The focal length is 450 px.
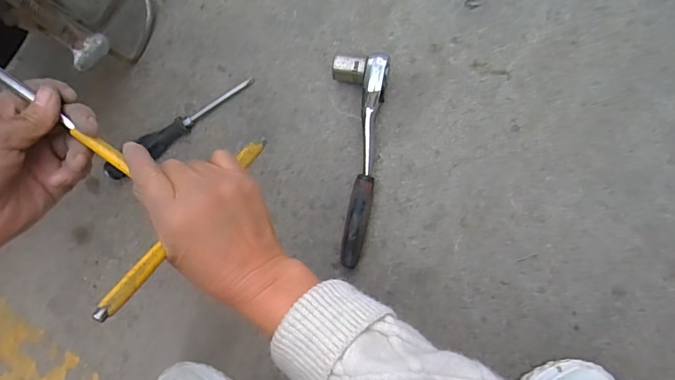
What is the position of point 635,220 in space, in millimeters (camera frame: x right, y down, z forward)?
(340, 35, 509)

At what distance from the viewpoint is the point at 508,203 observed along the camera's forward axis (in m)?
0.513

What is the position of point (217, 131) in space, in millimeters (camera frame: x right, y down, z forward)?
(-148, -72, 552)

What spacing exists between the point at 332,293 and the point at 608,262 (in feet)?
1.244

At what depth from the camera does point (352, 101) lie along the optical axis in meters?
0.526

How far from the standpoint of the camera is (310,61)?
528mm

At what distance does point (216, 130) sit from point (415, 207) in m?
0.260

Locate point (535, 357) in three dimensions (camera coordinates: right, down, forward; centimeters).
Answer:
(23.2, 19.6, 52.1)

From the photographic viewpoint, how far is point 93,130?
1.047ft

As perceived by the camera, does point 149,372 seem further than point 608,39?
Yes

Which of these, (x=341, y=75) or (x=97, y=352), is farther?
(x=97, y=352)

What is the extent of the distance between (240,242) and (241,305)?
0.150 ft

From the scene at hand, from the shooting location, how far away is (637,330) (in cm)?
52.0

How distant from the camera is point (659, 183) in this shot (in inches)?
19.77

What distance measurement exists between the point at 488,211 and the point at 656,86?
22.4 centimetres

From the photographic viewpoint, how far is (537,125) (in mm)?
506

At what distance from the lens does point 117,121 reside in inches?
22.21

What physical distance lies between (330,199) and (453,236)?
151mm

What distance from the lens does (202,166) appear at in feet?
1.107

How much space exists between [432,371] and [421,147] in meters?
0.301

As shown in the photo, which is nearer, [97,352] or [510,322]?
[510,322]
